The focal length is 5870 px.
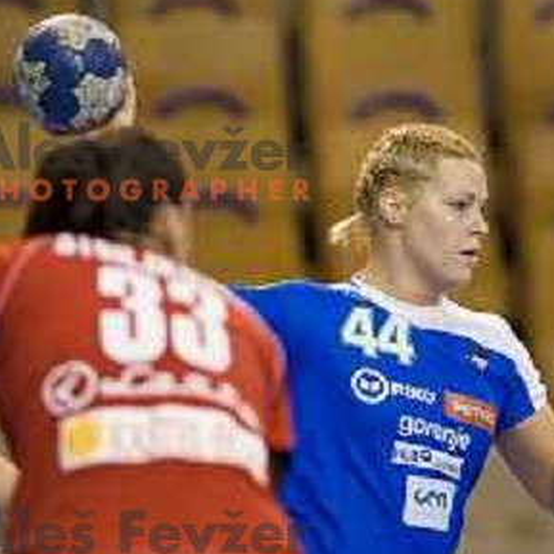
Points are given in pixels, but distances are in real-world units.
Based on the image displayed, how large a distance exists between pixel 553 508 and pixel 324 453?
440 mm

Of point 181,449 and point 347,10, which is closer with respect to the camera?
point 181,449

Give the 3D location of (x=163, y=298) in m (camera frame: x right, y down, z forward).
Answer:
(-0.17, 0.03, 8.61)

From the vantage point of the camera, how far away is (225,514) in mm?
8501

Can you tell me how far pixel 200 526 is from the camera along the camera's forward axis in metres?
8.45

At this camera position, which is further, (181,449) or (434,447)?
(434,447)

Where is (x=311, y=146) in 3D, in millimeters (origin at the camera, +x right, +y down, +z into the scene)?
(100, -377, 16973)

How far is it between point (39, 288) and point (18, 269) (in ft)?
0.14

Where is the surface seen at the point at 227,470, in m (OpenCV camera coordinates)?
(-0.07, 0.28, 8.58)

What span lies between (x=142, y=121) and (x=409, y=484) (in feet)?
19.1

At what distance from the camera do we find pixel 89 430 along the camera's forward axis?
8467 mm

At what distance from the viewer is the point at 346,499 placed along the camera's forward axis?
10158mm

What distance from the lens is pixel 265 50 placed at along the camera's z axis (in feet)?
55.9

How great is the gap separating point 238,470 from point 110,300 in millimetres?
315

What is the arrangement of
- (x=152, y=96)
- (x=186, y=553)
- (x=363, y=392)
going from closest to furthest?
(x=186, y=553) < (x=363, y=392) < (x=152, y=96)

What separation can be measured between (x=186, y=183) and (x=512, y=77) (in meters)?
8.63

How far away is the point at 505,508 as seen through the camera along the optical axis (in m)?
16.2

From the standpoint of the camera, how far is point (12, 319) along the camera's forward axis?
8512mm

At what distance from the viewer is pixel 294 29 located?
1739 cm

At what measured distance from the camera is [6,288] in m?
8.51

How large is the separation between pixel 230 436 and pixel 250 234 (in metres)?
7.78

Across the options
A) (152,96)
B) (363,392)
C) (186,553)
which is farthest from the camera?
(152,96)

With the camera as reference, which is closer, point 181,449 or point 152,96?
point 181,449
